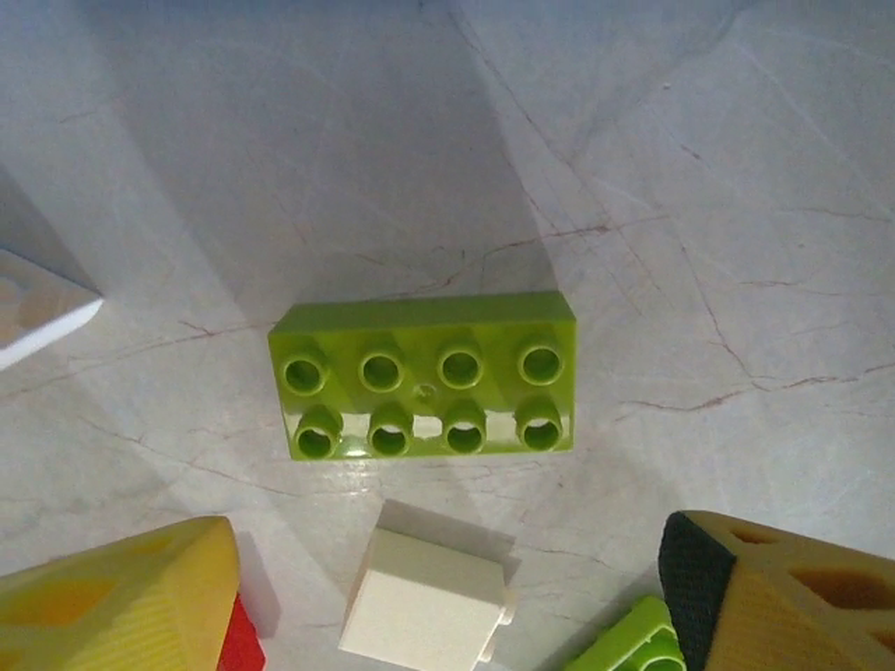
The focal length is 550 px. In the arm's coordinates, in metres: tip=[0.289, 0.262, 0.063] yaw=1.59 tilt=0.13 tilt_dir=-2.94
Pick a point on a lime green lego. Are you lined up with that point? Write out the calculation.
Lime green lego: pixel (427, 376)
Going straight down, the gripper lands at: (451, 462)
Error right in the image ≈ -0.005 m
Error up in the image ≈ 0.018 m
Image right, in the arm's axes = (cos(yaw), sin(yaw)) = (cos(1.59), sin(1.59)) = (-0.019, 1.000)
Image up, in the arm's axes = (-sin(yaw), cos(yaw)) = (-1.000, -0.019)
Move = error right × image right + error up × image up = -0.005 × (-0.019, 1.000) + 0.018 × (-1.000, -0.019) = (-0.018, -0.005) m
New position = tip + move = (0.289, 0.262) + (-0.018, -0.005) = (0.271, 0.257) m
Length of the move = √((-0.018)² + (-0.005)²) = 0.019 m
Lined up (within 0.02 m)? 0.019 < 0.02, so yes
